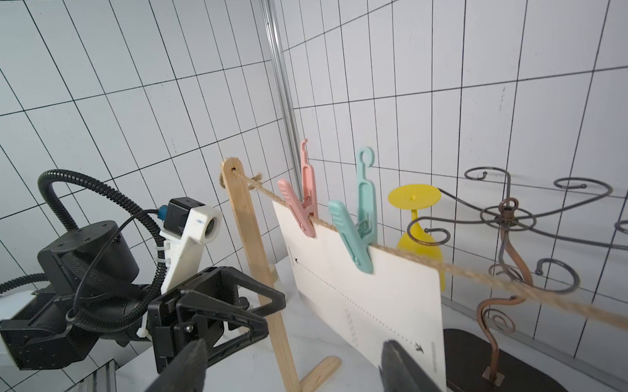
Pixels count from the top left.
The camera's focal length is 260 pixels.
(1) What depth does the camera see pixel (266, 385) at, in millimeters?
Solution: 527mm
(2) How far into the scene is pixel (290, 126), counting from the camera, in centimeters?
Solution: 88.9cm
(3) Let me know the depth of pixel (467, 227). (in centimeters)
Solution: 57.2cm
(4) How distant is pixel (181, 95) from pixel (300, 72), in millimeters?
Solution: 345mm
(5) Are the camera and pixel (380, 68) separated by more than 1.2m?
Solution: no
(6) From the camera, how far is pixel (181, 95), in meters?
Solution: 0.659m
